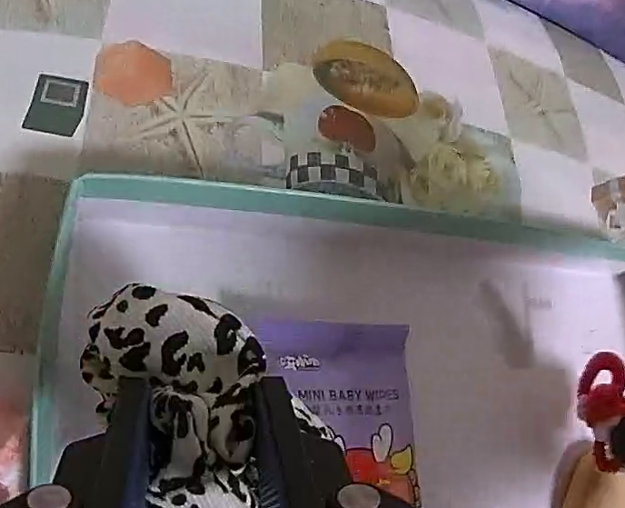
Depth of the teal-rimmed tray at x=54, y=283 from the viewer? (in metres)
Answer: 0.143 metres
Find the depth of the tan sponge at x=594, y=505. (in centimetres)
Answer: 21.6 centimetres
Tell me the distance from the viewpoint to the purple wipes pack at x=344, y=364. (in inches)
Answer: 7.1 inches
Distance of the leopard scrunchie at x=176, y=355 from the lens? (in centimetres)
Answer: 11.4 centimetres
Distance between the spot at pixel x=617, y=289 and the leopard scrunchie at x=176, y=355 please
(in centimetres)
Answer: 25.6 centimetres
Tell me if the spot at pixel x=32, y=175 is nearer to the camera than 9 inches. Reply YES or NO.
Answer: YES
